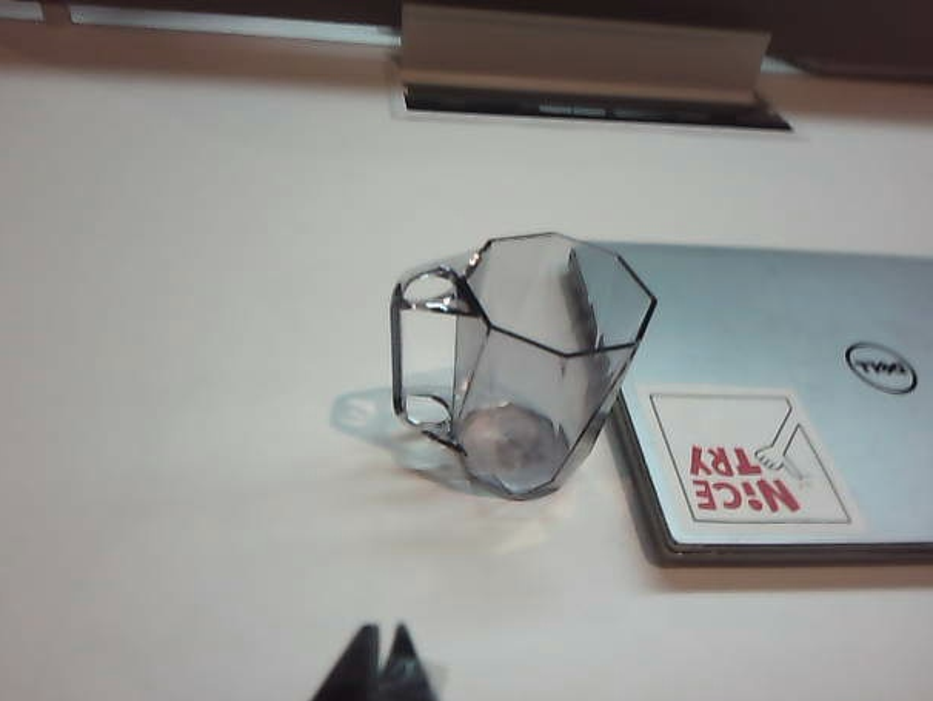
How big is the sideways gap from the hand to the white sticker near (x=742, y=447), and which way?
right by 15.0 cm
Find the left/right offset of the laptop near (x=773, y=415) relative to the tips of the gripper.
right by 17.4 cm
Would a 10 cm advance of the TCP along its approach vector fall short of the laptop near (x=773, y=415)?
yep
How far forward must the end effector still travel before its fingertips draw even with the white sticker near (x=742, y=447)?
22.3 cm
